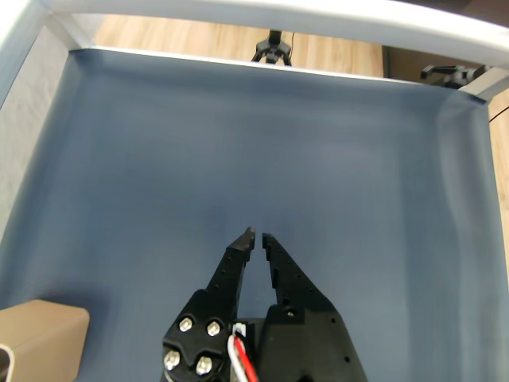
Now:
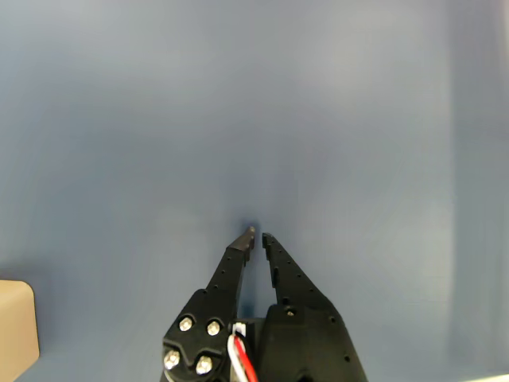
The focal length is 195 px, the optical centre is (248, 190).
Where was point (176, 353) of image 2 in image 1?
on the gripper
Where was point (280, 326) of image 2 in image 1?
on the gripper
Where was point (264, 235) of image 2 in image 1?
on the gripper
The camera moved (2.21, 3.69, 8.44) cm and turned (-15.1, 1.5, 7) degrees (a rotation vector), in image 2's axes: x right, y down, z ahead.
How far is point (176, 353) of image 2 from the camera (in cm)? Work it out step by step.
Match in image 1: it moves with the camera, so can't triangulate
Depth ≈ 6.8 cm
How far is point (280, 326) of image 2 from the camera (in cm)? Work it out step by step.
Match in image 1: it moves with the camera, so can't triangulate
Depth ≈ 7.3 cm
